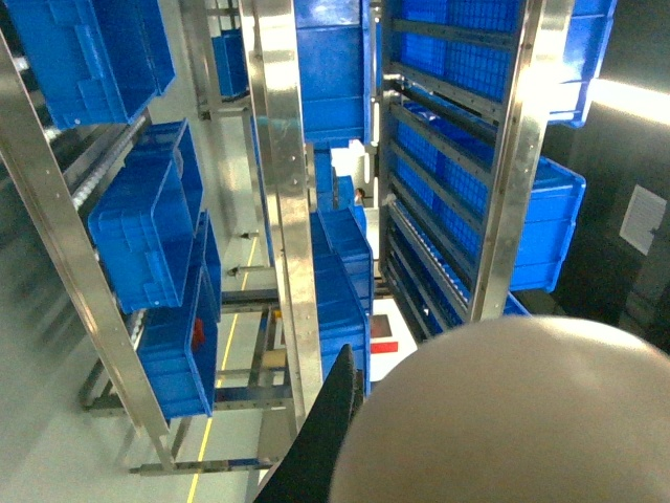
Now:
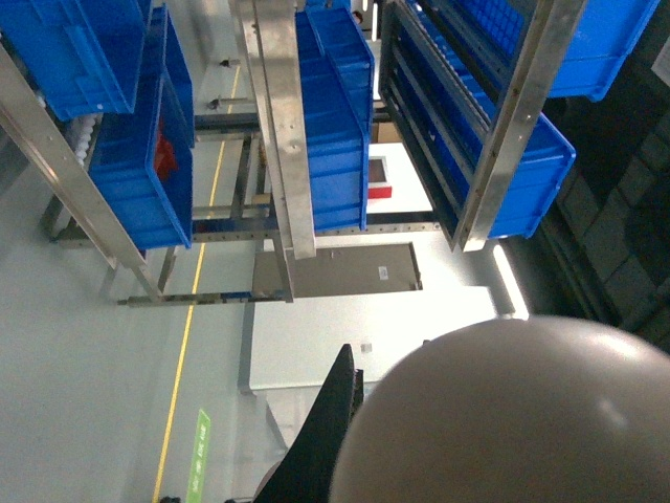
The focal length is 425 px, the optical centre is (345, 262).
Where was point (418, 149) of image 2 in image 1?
[414, 320]
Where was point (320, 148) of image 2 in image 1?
[330, 332]
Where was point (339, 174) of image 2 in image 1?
hidden
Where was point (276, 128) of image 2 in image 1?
[295, 319]
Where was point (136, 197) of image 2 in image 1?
[172, 372]
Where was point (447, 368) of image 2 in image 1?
on the gripper
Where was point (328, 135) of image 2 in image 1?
[336, 321]
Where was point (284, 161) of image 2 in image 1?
[300, 344]
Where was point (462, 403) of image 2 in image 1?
on the gripper
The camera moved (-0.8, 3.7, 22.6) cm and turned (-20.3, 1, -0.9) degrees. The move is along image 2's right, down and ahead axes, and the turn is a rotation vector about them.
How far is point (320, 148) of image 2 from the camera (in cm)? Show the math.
In image 1: (330, 332)
Lens distortion: small
Without the rotation = (330, 332) rotated by (20.3, -1, 0.9) degrees = (322, 179)
Shift in y = 179 - 148 = 31 px
Pixels from centre = 179 - 262 = -83 px
Depth = (focal length * move down - pixels from centre * move ahead) / shift = (425 * 3.7 - (-83) * 22.6) / 31 = (1572.5 - (-1875.8)) / 31 = 3448.3 / 31 = 111.2 cm
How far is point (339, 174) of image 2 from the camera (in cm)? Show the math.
In image 1: hidden, so can't triangulate
Estimated depth: about 117.4 cm
